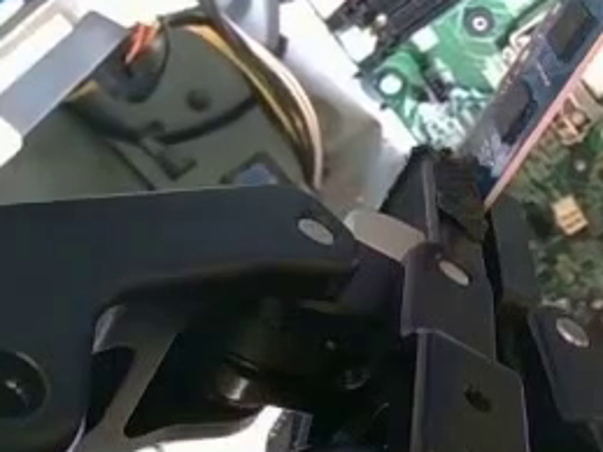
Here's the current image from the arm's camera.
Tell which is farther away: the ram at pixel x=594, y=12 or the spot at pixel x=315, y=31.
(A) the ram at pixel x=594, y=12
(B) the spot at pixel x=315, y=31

(B) the spot at pixel x=315, y=31

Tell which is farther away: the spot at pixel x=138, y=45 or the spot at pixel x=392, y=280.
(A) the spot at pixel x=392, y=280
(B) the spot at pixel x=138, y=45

(B) the spot at pixel x=138, y=45

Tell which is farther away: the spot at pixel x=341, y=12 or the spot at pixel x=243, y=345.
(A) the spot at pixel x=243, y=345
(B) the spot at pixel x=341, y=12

(B) the spot at pixel x=341, y=12

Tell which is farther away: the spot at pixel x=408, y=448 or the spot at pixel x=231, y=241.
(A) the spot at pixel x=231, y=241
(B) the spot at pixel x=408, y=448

(A) the spot at pixel x=231, y=241

